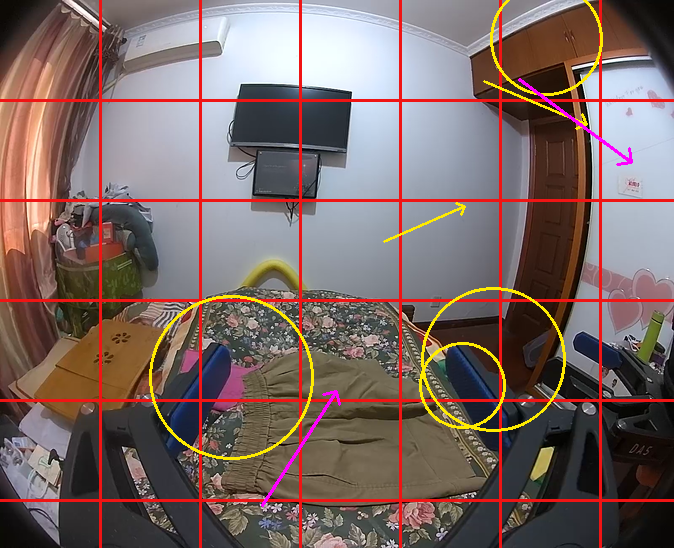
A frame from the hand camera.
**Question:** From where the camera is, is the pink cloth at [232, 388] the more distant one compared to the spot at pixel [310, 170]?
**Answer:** no

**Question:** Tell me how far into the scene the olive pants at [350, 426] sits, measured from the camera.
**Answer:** about 0.42 meters

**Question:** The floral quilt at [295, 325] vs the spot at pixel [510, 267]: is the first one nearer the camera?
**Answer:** yes

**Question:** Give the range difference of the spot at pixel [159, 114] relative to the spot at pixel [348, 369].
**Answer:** about 0.67 meters

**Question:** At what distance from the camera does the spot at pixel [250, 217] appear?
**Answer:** about 1.56 meters

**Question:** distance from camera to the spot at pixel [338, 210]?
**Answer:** about 1.66 meters

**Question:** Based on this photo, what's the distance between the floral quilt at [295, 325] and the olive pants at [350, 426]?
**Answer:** about 0.49 meters

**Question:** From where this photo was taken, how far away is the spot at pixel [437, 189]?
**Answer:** about 1.76 meters

